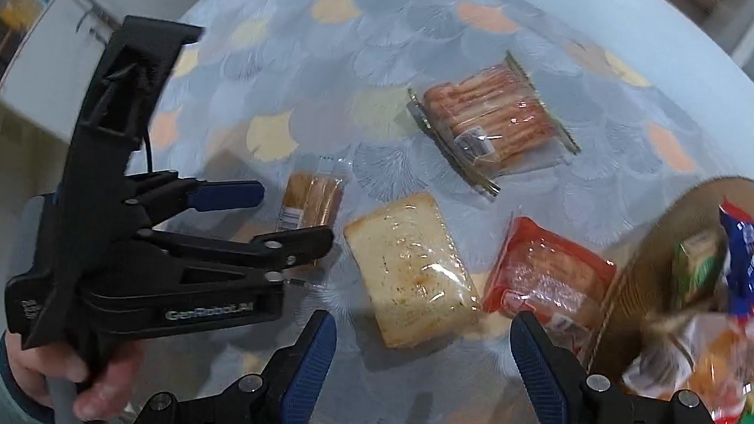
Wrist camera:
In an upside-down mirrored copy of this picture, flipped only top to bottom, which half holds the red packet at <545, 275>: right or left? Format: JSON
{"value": "right"}
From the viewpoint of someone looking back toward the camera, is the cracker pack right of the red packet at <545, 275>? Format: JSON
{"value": "yes"}
